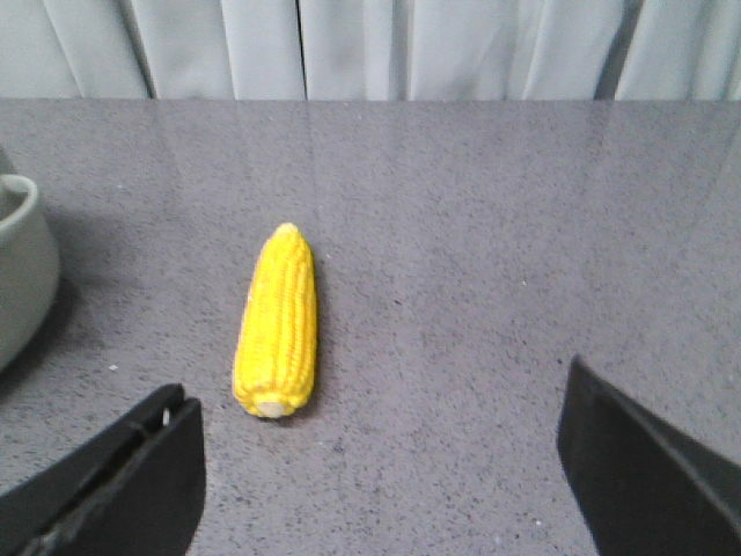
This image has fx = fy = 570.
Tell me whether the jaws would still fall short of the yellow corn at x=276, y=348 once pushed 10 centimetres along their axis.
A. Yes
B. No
A. Yes

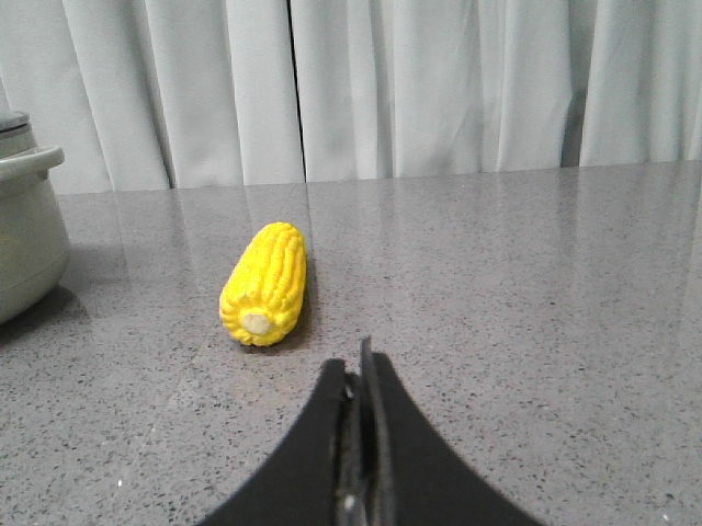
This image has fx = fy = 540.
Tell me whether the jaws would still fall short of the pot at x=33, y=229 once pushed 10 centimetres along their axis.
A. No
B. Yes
B. Yes

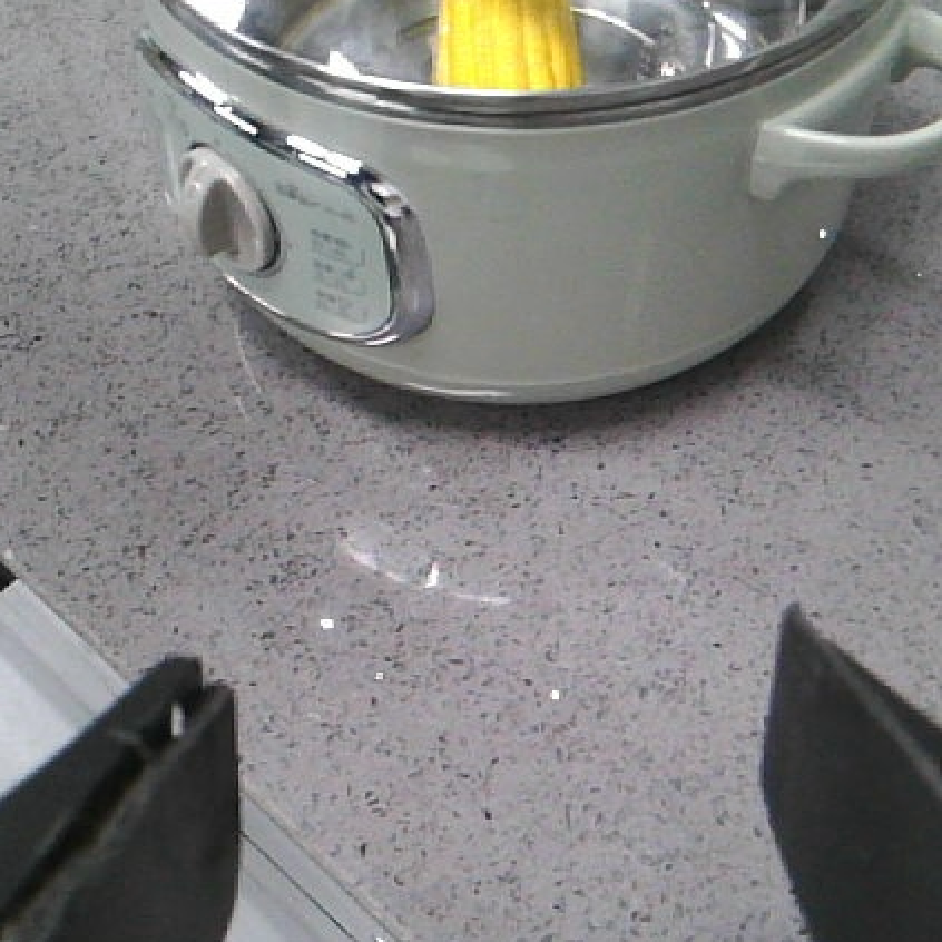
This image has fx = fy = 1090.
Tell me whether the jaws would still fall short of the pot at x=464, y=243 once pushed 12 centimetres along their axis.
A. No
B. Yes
B. Yes

